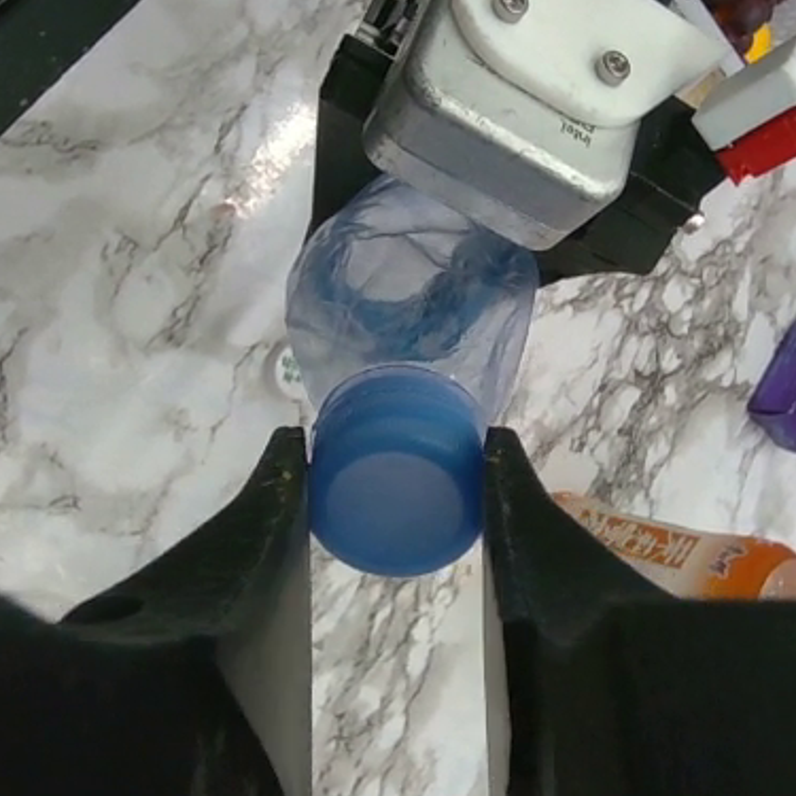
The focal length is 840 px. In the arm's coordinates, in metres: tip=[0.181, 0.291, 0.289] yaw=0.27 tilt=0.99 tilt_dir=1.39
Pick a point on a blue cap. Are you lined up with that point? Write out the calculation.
Blue cap: at (395, 474)
Where the gripper would land if lowered vertically: (406, 449)
Error right in the picture ≈ -0.008 m
Error up in the picture ≈ -0.002 m
Picture right, in the arm's axes = (cos(yaw), sin(yaw)) = (cos(0.27), sin(0.27)) = (0.964, 0.267)
Picture up, in the arm's axes = (-sin(yaw), cos(yaw)) = (-0.267, 0.964)
Move = error right * picture right + error up * picture up = -0.008 * (0.964, 0.267) + (-0.002) * (-0.267, 0.964) = (-0.007, -0.004) m
Target = tip + move = (0.181, 0.291) + (-0.007, -0.004) = (0.174, 0.287) m
Length of the move = sqrt((-0.007)^2 + (-0.004)^2) = 0.008 m
Lined up (within 0.02 m)? 0.008 < 0.02, so yes
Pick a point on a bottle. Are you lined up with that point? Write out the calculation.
Bottle: at (408, 308)
Where the gripper would land if lowered vertically: (406, 449)
Error right in the picture ≈ 0.021 m
Error up in the picture ≈ 0.025 m
Picture right, in the arm's axes = (cos(yaw), sin(yaw)) = (cos(0.27), sin(0.27)) = (0.964, 0.267)
Picture up, in the arm's axes = (-sin(yaw), cos(yaw)) = (-0.267, 0.964)
Move = error right * picture right + error up * picture up = 0.021 * (0.964, 0.267) + 0.025 * (-0.267, 0.964) = (0.014, 0.030) m
Target = tip + move = (0.181, 0.291) + (0.014, 0.030) = (0.195, 0.321) m
Length of the move = sqrt(0.014^2 + 0.030^2) = 0.033 m
Lined up (within 0.02 m)? 0.033 >= 0.02, so no
